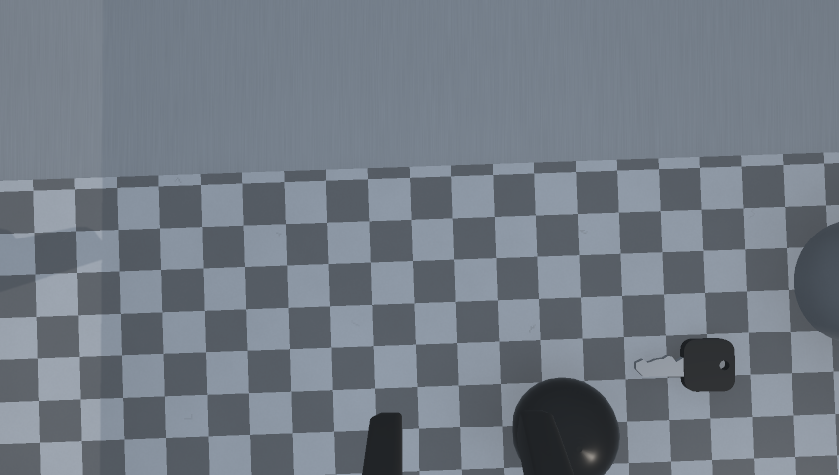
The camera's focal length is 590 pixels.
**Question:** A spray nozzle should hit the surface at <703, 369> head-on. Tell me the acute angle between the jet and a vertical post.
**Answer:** 0 deg

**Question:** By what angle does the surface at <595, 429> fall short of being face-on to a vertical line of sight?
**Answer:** 25 deg

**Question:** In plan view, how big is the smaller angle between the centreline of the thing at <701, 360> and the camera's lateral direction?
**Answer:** 1 deg

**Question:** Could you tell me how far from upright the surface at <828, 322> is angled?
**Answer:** 1 deg

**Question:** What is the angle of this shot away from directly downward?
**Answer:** 1 deg

